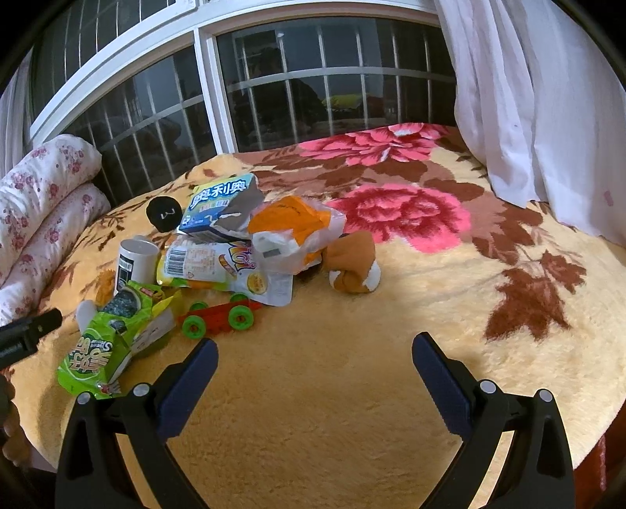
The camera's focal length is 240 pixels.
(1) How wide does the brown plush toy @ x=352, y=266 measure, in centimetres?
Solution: 3.9 cm
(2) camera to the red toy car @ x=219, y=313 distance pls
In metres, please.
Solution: 0.175 m
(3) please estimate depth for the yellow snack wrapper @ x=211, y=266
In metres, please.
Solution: 0.203 m
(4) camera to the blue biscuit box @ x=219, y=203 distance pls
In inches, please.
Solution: 7.7 in
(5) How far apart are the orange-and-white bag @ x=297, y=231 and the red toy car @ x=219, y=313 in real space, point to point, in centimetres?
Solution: 8.8 cm
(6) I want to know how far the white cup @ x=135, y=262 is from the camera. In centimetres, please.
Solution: 17.7 cm
